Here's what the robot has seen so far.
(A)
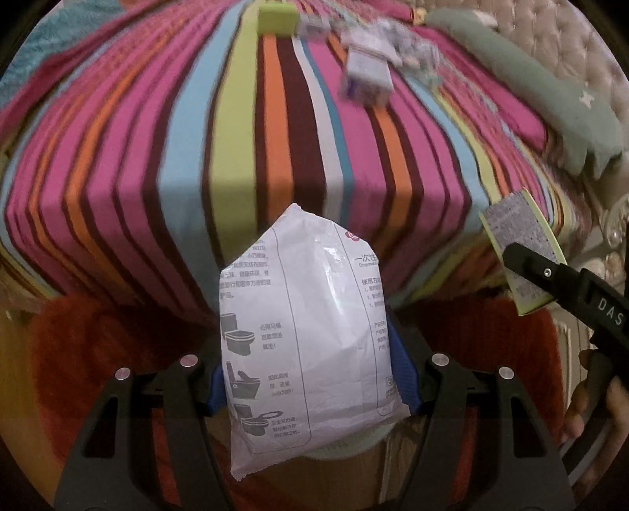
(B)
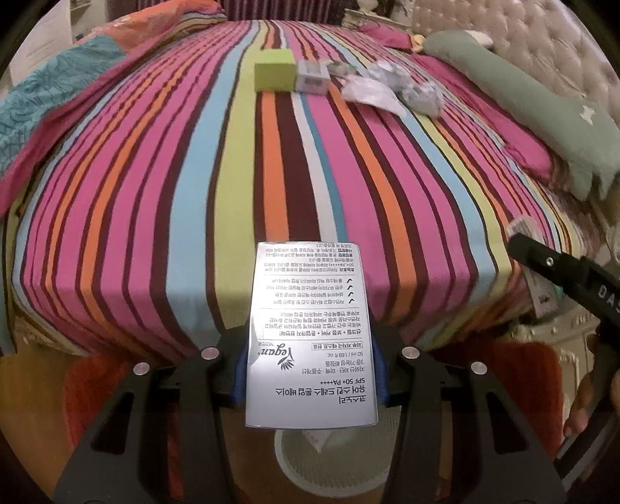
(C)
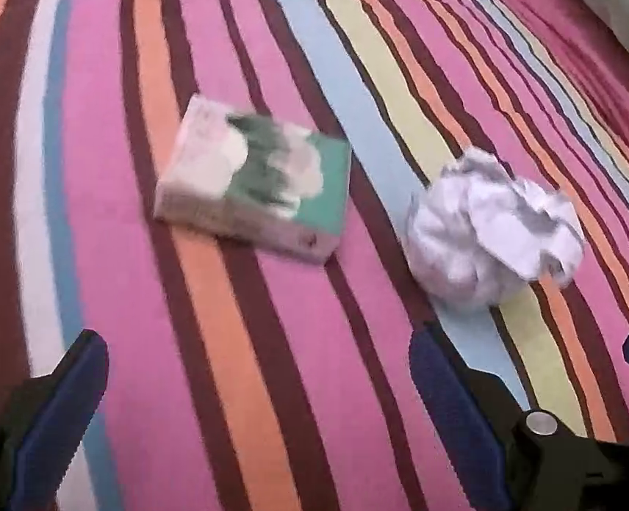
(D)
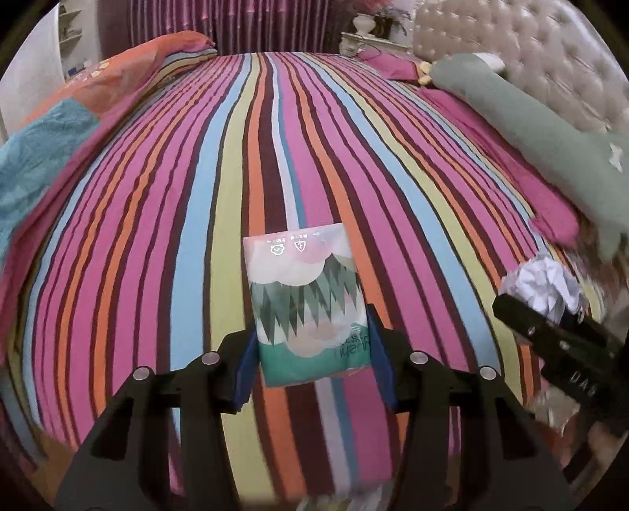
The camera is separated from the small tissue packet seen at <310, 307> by nine centimetres.
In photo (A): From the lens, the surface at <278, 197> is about sixteen centimetres away.
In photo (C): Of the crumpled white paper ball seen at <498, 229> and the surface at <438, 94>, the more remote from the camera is the surface at <438, 94>.
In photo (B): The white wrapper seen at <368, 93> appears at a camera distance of twenty-five centimetres.
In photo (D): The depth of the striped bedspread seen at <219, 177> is twenty-nine centimetres.
